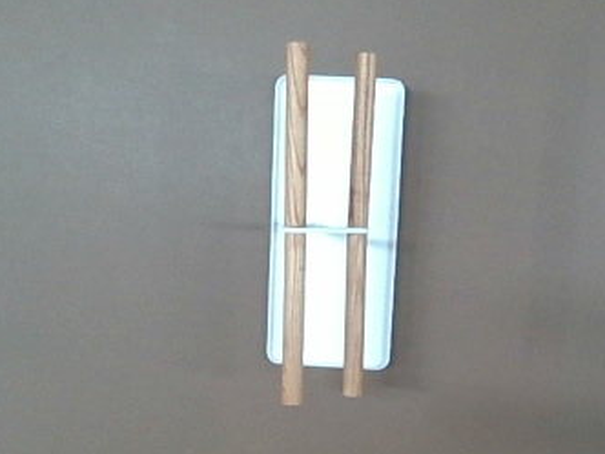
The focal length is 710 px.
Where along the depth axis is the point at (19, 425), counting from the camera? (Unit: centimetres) 64.8 cm
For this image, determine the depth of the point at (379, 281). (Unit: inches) 23.2 in
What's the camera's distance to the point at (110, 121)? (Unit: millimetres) 630 mm
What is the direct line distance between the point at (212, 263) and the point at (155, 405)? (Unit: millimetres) 138 mm
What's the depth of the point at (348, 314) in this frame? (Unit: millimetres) 502 mm
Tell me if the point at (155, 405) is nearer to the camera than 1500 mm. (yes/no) Yes
